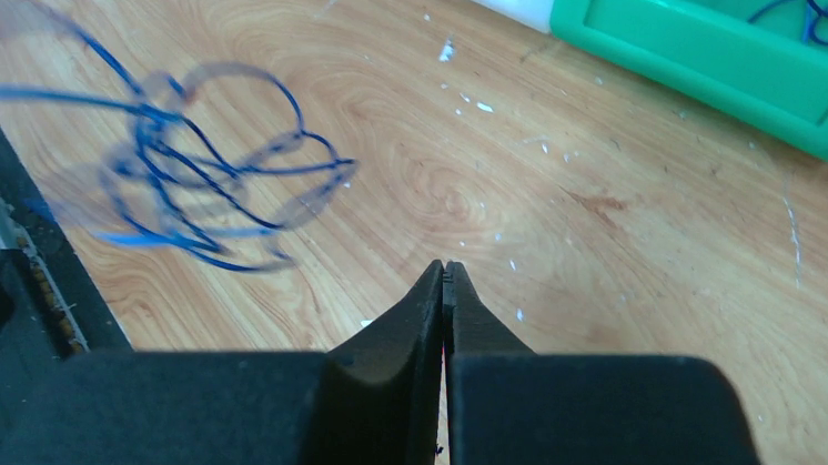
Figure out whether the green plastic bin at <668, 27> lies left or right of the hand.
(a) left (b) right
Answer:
b
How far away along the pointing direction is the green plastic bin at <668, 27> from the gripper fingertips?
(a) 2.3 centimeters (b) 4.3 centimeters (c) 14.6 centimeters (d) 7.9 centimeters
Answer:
d
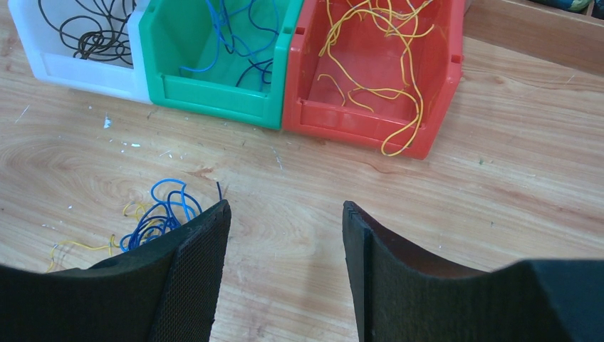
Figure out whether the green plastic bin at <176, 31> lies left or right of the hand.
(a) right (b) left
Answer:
b
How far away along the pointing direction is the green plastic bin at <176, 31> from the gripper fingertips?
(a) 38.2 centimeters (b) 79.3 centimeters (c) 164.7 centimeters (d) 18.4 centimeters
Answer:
d
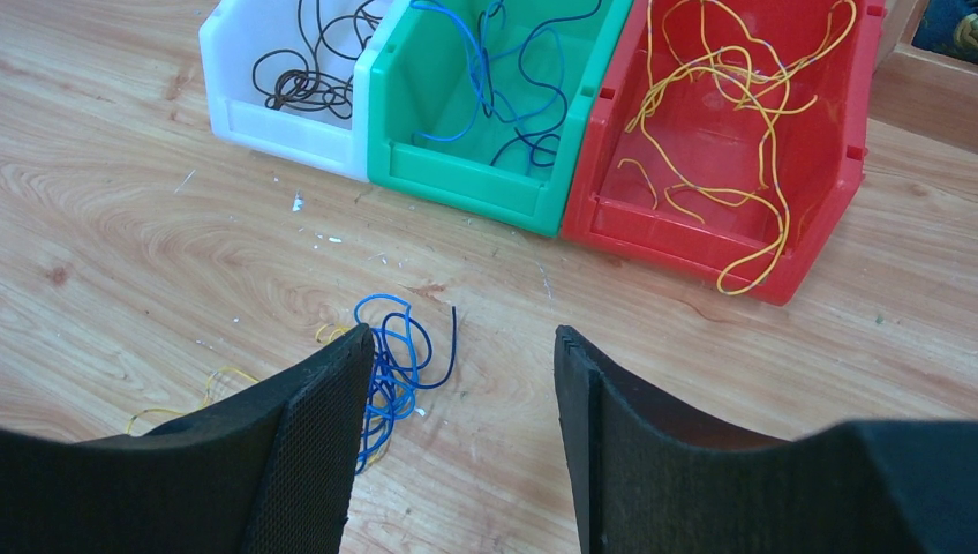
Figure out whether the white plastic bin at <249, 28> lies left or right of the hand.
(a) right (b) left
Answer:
b
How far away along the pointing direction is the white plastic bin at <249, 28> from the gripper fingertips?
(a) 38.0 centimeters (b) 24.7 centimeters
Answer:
b
